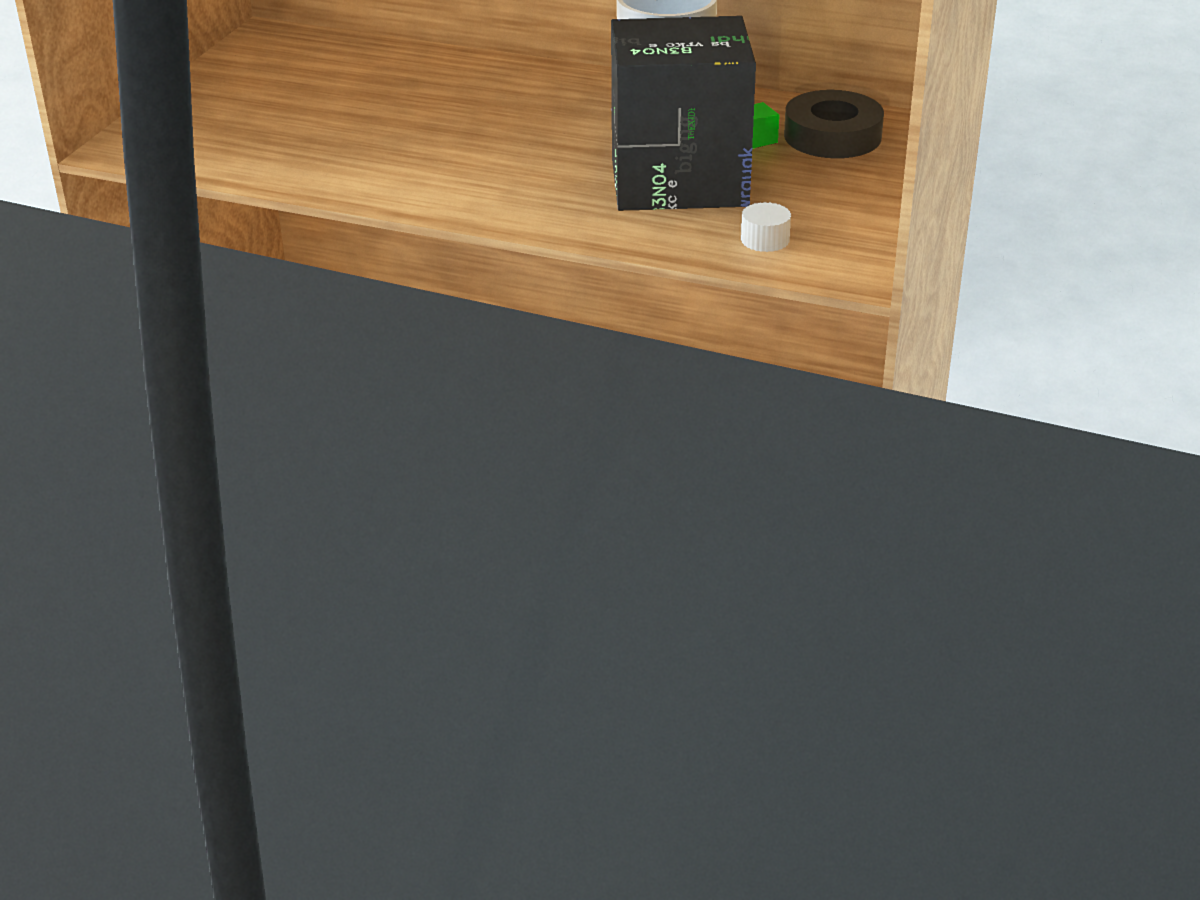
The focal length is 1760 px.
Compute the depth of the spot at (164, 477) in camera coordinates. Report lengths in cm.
25
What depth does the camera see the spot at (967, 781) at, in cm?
52
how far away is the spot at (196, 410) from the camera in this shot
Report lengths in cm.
24
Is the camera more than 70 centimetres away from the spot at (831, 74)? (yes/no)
Yes.
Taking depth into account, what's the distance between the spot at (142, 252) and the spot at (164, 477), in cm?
4
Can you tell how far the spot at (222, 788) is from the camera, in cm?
28
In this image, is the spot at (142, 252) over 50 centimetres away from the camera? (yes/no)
No.
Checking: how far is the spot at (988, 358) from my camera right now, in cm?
213
